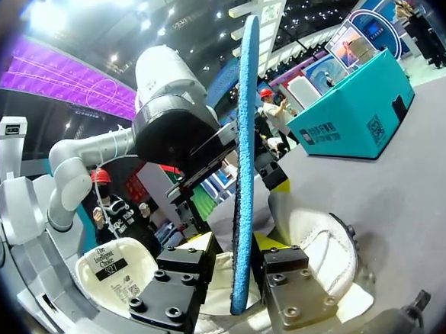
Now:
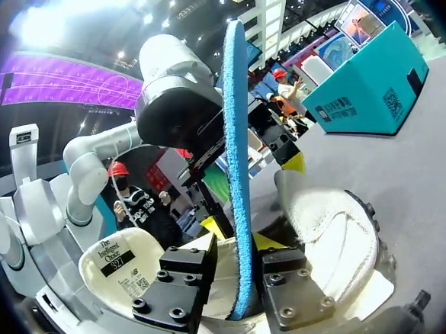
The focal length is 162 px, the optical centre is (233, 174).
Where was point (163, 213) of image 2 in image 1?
[142, 225]
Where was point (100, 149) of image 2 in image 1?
[85, 155]
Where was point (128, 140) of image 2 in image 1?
[114, 149]
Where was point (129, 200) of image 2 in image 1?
[110, 210]
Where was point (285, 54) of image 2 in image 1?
[273, 73]
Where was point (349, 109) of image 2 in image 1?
[333, 134]
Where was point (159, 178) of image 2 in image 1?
[138, 189]
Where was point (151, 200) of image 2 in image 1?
[131, 211]
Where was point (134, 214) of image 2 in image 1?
[114, 224]
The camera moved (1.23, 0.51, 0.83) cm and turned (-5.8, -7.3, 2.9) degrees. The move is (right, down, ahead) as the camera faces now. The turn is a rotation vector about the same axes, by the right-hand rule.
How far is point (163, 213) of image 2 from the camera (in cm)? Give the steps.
Match in image 1: (142, 225)
Lens distortion: too large to triangulate
Depth by eye ~ 131.2 cm
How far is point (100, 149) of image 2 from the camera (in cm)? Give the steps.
Match in image 1: (85, 155)
Lens distortion: too large to triangulate
Depth by eye ~ 39.3 cm
